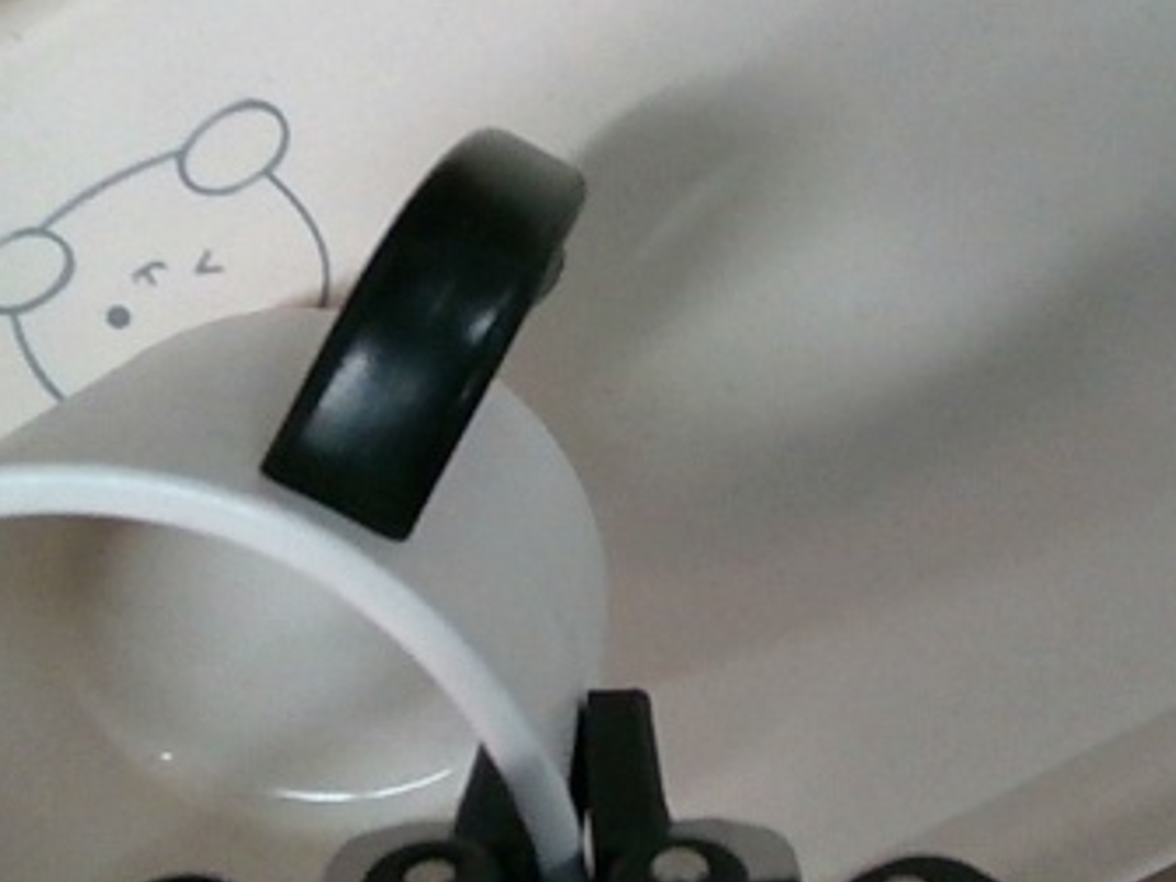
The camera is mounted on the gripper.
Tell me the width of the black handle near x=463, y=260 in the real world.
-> 16 mm
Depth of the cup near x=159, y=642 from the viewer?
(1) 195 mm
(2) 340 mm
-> (1) 195 mm
